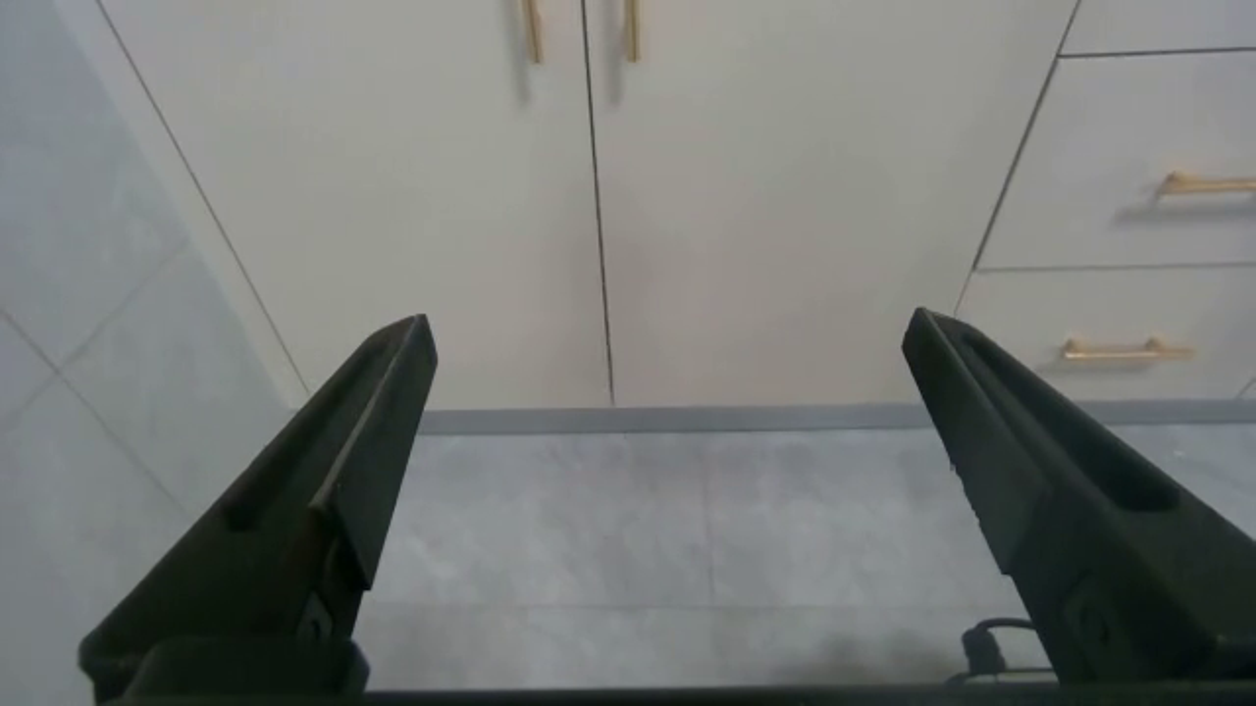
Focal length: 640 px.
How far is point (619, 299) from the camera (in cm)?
73.1
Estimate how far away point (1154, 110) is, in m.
0.579
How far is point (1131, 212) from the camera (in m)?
0.649
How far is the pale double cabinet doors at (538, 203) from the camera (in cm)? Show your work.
True size ≈ 81.1 cm
Endpoints: (209, 203), (994, 203)
Size in pixels = 994 - 209 = 785 px
Depth = focal length * true size / size in pixels = 640 * 81.1 / 785 = 66.1 cm
